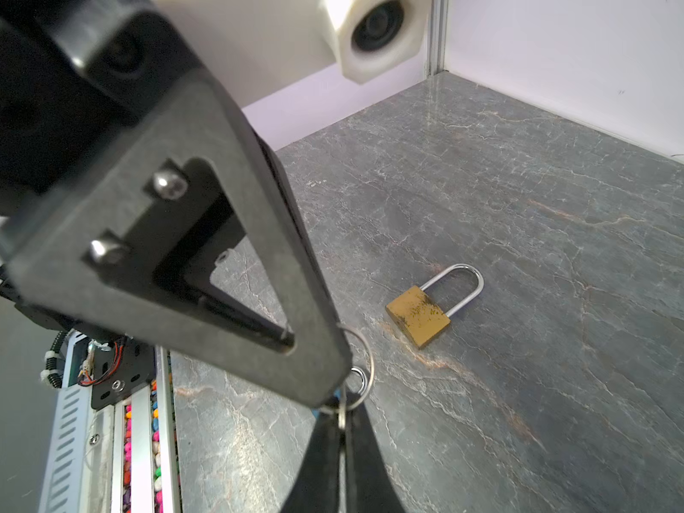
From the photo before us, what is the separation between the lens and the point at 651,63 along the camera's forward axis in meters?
0.393

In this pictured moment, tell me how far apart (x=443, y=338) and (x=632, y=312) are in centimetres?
18.5

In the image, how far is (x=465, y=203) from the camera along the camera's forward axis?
41.8 centimetres

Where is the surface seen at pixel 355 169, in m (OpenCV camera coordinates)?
(0.025, -0.149, 0.517)

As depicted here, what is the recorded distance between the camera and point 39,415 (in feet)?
1.137

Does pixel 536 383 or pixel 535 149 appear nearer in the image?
pixel 536 383

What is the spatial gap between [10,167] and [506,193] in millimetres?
477

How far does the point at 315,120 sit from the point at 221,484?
600 millimetres

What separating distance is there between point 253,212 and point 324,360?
0.040 metres

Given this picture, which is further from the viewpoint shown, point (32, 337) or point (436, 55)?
point (436, 55)

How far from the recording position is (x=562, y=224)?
367 millimetres

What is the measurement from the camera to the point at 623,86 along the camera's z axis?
1.406 feet

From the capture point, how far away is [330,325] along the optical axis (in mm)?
77

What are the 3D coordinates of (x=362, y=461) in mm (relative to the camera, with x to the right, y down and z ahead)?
(5, 44, 67)

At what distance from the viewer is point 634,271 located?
0.315 metres

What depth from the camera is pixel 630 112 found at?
1.428ft

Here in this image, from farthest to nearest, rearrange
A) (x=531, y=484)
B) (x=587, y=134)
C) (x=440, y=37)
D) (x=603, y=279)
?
1. (x=440, y=37)
2. (x=587, y=134)
3. (x=603, y=279)
4. (x=531, y=484)

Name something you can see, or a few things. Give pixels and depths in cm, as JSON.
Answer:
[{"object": "gold padlock", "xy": [427, 311], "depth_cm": 31.6}]
